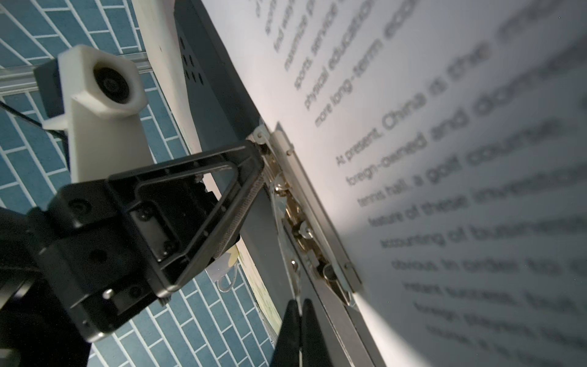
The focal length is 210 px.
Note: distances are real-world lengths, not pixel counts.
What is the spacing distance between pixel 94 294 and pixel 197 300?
2.167 ft

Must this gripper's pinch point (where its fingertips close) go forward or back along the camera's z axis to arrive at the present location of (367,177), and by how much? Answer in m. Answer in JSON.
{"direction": "back", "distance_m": 0.041}

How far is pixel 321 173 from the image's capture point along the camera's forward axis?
0.226 ft

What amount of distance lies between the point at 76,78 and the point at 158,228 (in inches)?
3.63

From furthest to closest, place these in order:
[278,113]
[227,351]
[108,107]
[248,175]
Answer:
1. [227,351]
2. [108,107]
3. [248,175]
4. [278,113]

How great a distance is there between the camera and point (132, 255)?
10.8 cm

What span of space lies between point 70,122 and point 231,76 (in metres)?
0.10

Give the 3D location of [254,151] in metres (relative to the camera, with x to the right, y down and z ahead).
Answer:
(-0.021, -0.018, 0.100)

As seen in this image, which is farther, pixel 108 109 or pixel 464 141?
pixel 108 109

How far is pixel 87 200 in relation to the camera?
0.10 metres

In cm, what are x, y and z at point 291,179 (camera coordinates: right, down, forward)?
(-0.2, -0.5, 9.0)

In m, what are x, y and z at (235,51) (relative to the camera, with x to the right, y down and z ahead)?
(-0.026, -0.055, 0.087)

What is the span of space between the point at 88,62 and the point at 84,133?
3.8cm

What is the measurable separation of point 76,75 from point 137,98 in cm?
3.2

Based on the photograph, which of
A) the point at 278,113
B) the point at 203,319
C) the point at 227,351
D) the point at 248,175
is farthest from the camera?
the point at 227,351

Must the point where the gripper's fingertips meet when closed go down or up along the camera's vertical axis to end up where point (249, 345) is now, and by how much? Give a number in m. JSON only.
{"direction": "down", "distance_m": 0.480}

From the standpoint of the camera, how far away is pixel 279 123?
0.254ft

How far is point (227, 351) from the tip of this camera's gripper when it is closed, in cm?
82.9

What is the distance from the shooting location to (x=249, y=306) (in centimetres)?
73.6

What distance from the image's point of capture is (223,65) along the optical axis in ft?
0.35

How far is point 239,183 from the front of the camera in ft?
0.35

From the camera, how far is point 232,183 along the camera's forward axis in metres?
0.11

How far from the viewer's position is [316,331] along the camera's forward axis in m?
0.07

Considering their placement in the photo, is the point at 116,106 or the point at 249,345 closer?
the point at 116,106

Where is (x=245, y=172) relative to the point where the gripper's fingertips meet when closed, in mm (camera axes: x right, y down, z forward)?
(-26, -60, 12)

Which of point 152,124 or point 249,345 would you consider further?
point 249,345
